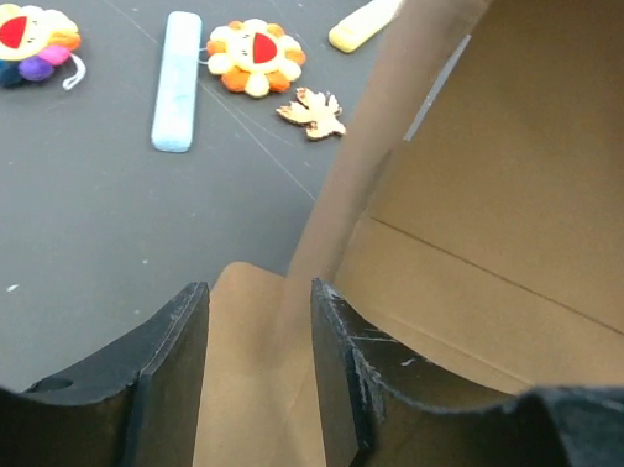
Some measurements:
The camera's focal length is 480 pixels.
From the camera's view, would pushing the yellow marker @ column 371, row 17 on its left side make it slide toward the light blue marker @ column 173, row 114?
No
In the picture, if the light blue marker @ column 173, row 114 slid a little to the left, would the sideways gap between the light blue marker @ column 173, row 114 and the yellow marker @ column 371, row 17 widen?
Yes
